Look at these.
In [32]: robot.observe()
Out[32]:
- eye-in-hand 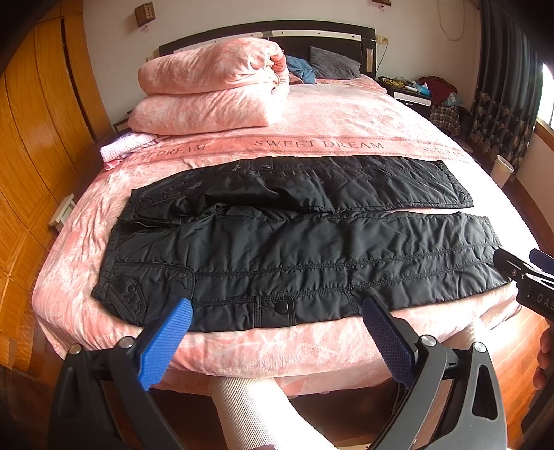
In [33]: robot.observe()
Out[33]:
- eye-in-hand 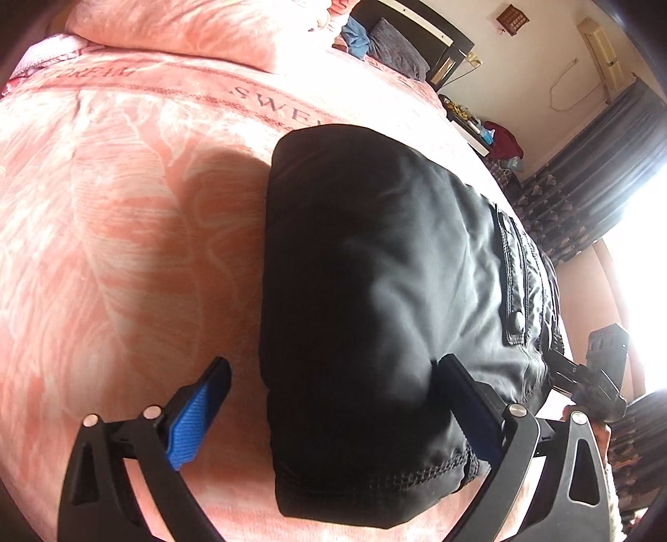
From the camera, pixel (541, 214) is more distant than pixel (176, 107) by 1593mm.
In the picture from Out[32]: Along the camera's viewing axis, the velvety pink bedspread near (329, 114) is 774mm out.
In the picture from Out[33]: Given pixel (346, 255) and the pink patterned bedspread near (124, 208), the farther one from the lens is the pink patterned bedspread near (124, 208).
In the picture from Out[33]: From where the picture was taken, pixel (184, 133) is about 189mm away.
